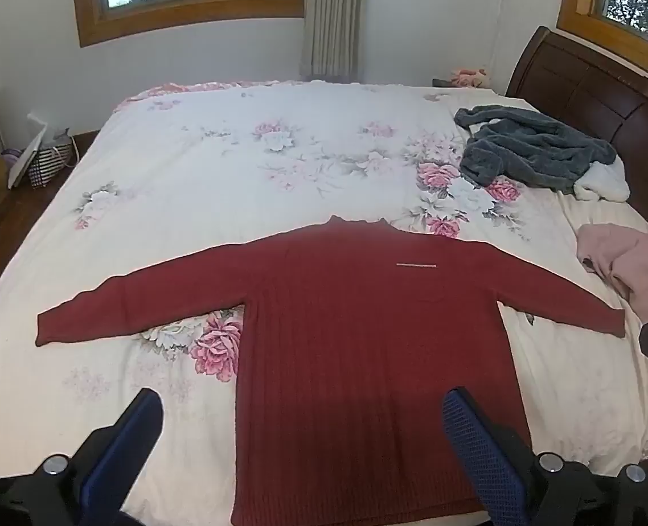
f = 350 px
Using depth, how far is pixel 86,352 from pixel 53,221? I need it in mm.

roughly 495 mm

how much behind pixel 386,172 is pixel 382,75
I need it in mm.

roughly 1007 mm

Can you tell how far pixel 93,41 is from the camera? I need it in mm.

roughly 1556 mm

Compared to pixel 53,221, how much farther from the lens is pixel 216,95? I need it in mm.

roughly 603 mm

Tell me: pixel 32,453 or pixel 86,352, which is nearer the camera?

pixel 32,453

